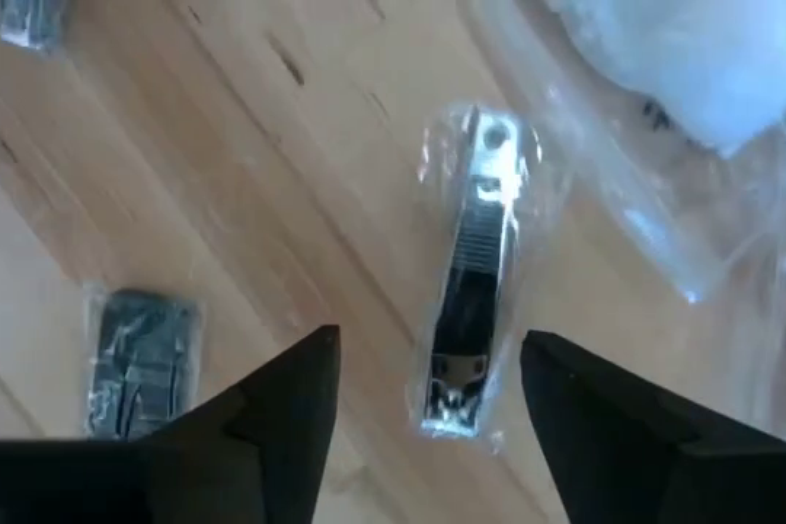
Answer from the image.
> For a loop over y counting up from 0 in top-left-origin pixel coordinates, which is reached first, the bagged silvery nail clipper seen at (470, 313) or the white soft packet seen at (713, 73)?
the white soft packet
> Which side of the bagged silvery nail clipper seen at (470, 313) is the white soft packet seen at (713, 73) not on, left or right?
left
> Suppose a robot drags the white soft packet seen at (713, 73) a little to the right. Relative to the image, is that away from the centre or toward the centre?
away from the centre
